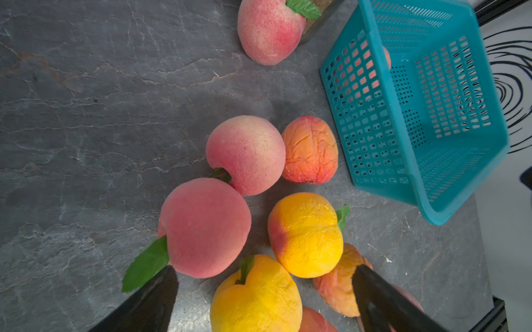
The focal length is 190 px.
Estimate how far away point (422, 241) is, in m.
0.365
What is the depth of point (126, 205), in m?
0.165
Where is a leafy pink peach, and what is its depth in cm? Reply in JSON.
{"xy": [204, 227], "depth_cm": 12.4}
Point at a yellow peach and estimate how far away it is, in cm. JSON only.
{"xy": [256, 296], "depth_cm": 14.2}
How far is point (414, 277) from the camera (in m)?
0.340
